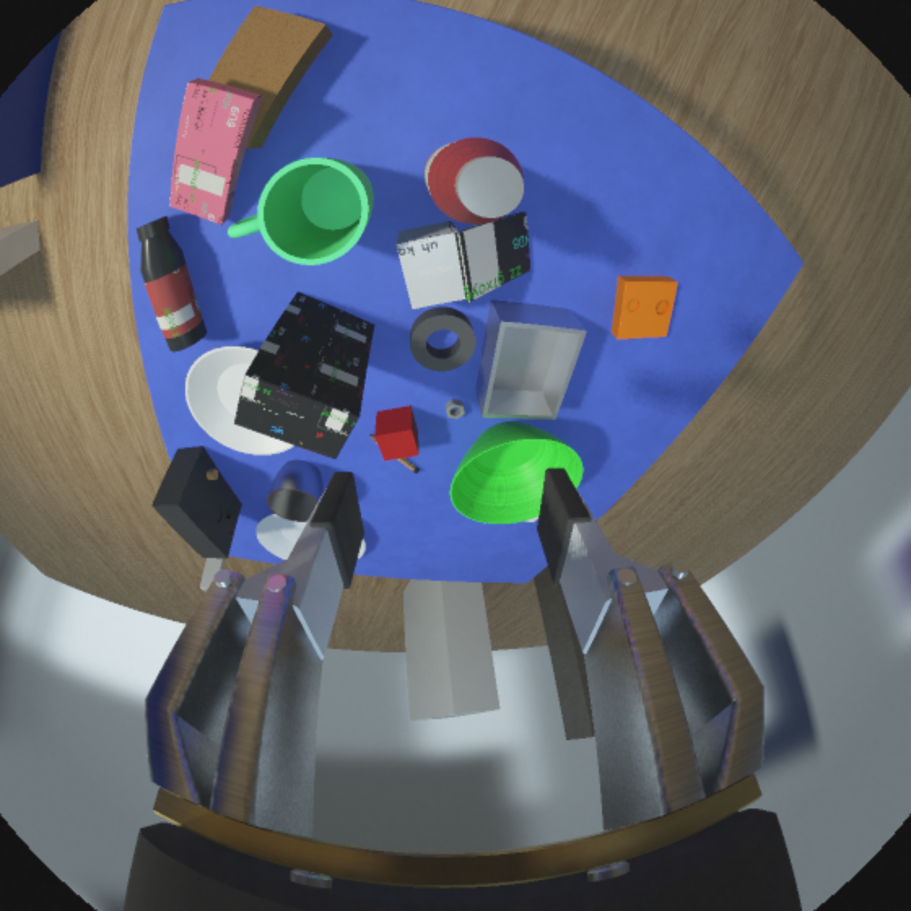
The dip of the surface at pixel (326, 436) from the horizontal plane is 0°.
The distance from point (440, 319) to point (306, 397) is 148 mm.
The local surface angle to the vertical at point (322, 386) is 0°.
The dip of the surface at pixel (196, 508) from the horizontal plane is 89°.
